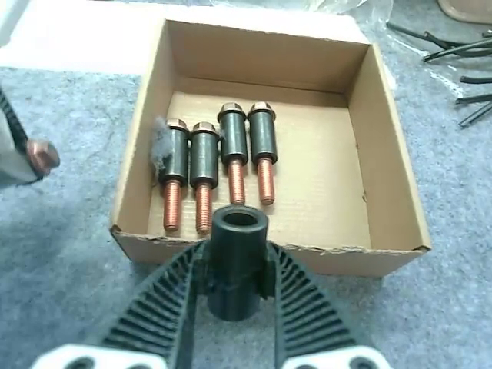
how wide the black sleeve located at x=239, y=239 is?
2.0 cm
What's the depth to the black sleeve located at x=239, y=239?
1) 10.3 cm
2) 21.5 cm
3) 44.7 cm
1
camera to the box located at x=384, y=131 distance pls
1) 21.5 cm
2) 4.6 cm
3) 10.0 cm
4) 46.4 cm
1
